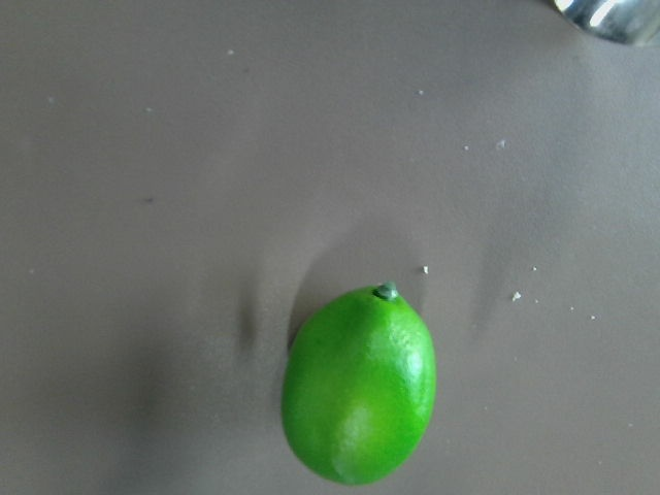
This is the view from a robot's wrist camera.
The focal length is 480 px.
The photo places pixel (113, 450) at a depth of 8.0 inches.
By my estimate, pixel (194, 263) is 7.1 inches from the camera.
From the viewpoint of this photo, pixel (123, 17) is 6.1 inches away.
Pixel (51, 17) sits 6.0 inches from the camera.
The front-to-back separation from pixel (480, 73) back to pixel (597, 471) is 2.3 inches.
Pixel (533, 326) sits 8.0 inches from the camera.
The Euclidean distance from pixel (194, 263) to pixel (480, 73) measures 5.0 inches.
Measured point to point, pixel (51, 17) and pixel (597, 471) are 11.7 inches apart.
